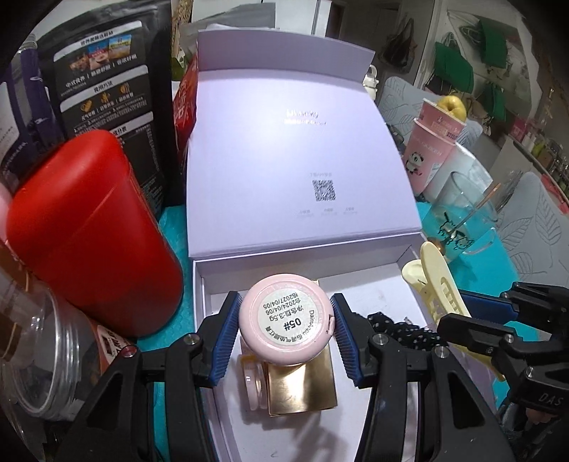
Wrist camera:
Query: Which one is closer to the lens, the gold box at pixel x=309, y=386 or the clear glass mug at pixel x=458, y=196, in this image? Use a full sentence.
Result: In the depth comparison of the gold box at pixel x=309, y=386 and the clear glass mug at pixel x=458, y=196, the closer one is the gold box.
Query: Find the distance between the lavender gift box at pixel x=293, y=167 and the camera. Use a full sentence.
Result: From the viewpoint of this photo, the lavender gift box at pixel x=293, y=167 is 177 millimetres away.
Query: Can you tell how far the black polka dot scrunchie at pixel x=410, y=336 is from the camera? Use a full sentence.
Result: The distance from the camera to the black polka dot scrunchie at pixel x=410, y=336 comes out to 132 millimetres.
